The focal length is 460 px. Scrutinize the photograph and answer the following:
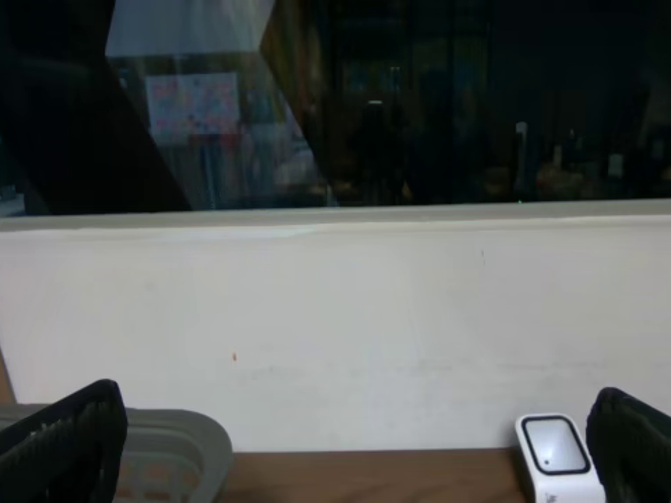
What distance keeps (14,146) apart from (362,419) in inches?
24.48

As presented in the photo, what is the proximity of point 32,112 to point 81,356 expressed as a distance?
34.5cm

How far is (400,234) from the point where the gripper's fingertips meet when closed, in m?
0.516

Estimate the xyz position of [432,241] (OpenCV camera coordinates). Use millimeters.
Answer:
(130, -14, 600)

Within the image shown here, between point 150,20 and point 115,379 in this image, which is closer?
point 150,20

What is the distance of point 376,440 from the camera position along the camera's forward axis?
688mm

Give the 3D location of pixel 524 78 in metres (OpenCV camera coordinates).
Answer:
(0.246, -0.224, 0.572)

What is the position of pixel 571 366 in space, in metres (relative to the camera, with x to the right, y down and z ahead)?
(0.343, 0.168, 0.635)

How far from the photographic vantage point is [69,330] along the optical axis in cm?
66.9

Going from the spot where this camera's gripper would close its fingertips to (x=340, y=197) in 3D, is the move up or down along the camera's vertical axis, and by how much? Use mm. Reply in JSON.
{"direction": "up", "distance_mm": 108}

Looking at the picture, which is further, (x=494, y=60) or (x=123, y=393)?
(x=123, y=393)

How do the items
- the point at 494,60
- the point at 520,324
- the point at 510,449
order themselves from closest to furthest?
the point at 494,60
the point at 520,324
the point at 510,449

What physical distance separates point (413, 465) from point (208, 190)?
0.495 meters

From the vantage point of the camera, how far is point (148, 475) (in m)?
0.375

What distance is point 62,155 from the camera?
0.643 meters

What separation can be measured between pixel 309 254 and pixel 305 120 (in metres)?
0.178

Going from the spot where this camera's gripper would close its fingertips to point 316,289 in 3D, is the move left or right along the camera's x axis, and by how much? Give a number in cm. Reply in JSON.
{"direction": "left", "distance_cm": 3.0}

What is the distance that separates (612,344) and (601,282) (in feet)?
0.322

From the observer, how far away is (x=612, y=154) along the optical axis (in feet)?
1.929

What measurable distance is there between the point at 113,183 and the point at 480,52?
52.3 cm

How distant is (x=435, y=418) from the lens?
672 mm

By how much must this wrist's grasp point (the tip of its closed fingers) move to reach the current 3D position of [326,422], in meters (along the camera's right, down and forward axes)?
(-0.018, 0.224, 0.589)

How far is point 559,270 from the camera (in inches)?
23.56

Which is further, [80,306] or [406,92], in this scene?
[80,306]

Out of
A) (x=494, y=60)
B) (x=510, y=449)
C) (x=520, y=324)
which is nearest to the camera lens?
(x=494, y=60)

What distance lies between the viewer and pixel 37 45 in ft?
1.985

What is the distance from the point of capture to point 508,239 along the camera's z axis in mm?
592
